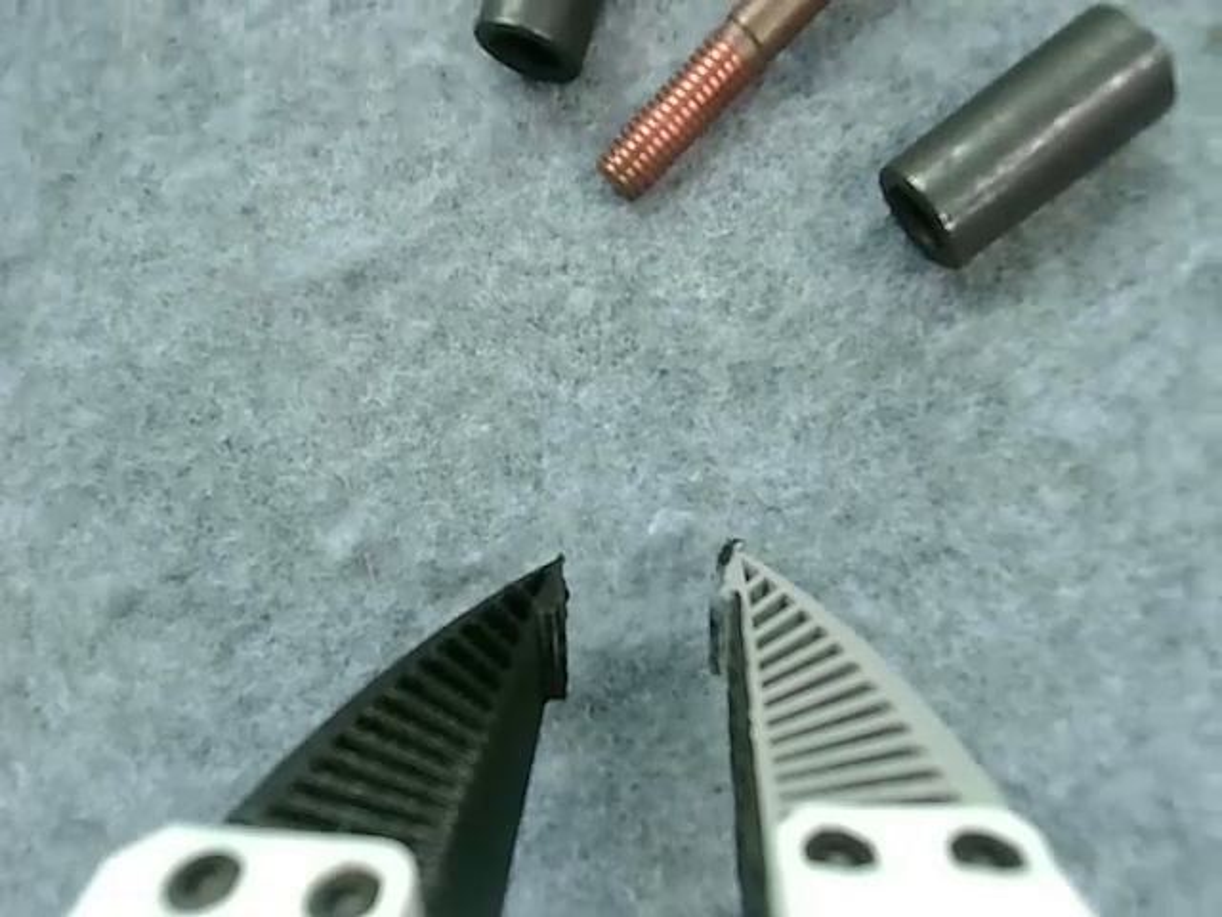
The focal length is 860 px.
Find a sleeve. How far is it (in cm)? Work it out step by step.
Pixel: (1026, 132)
Endpoints: (992, 83), (1070, 184)
Apparent size = sqrt((1070 - 992)^2 + (184 - 83)^2) = 128 px
Real size: about 1.7 cm
Distance from the camera = focal length * real size / apparent size = 860 * 1.7 / 128 = 11.4 cm
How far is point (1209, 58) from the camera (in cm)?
12.2
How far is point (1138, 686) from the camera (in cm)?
11.9
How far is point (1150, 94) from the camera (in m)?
0.113
